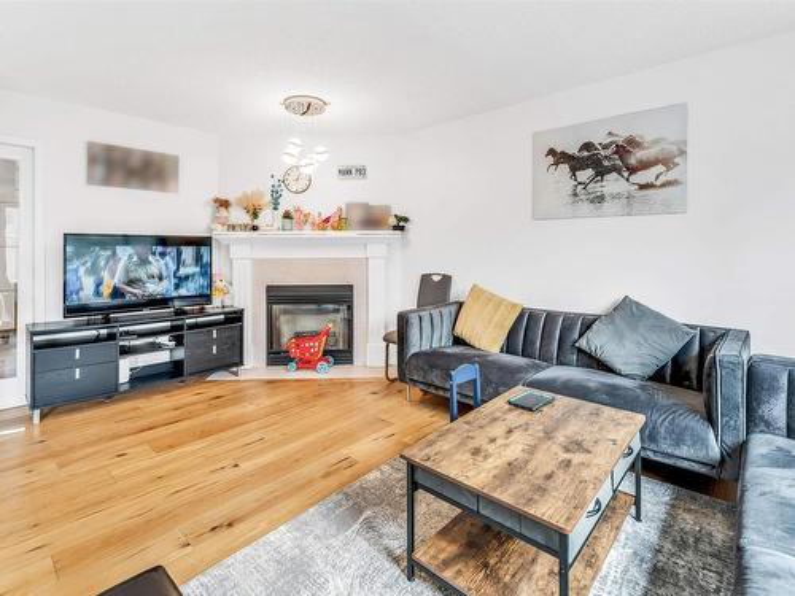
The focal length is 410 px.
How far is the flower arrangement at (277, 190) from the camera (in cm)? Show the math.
Opposite edges: (278, 176), (275, 211)
Real size ≈ 37.3 cm
Apparent size = √((278 − 275)² + (211 − 176)²) = 35 px
Distance from the camera = focal length × real size / apparent size = 410 × 37.3 / 35 = 436.9 cm
